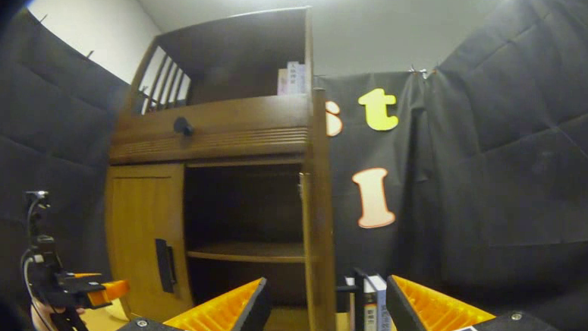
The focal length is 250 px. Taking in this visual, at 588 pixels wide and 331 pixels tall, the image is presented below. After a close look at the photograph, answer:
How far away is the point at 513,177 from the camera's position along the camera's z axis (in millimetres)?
513

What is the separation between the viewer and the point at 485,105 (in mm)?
644

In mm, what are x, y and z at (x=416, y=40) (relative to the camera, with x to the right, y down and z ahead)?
(901, -1114, 1469)

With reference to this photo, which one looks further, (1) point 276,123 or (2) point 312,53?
(2) point 312,53

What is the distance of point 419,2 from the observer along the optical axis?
1.34 meters

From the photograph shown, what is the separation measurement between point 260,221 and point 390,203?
58.7 cm

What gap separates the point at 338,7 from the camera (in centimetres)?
155.4

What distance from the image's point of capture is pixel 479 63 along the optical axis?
672 mm

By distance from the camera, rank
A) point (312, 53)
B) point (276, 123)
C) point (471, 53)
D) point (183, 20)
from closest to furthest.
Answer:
point (276, 123) → point (312, 53) → point (471, 53) → point (183, 20)

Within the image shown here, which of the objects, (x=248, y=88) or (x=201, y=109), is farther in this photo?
(x=248, y=88)

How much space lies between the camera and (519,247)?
43.4 centimetres

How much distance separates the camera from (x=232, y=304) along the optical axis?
11.2 cm

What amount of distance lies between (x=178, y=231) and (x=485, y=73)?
113.1cm

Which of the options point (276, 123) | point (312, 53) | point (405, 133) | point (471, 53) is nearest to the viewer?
point (276, 123)

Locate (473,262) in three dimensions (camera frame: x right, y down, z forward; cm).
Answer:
(59.8, 37.8, 59.4)

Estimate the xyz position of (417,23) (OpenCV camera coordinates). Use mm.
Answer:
(1009, -1423, 1557)

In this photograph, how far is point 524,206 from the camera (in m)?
0.45

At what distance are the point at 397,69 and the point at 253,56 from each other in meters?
0.99

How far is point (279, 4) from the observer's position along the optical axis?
157.7 cm

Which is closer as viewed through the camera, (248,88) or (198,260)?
(198,260)

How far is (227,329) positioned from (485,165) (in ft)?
2.88

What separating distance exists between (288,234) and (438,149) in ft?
2.40

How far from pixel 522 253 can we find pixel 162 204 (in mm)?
964
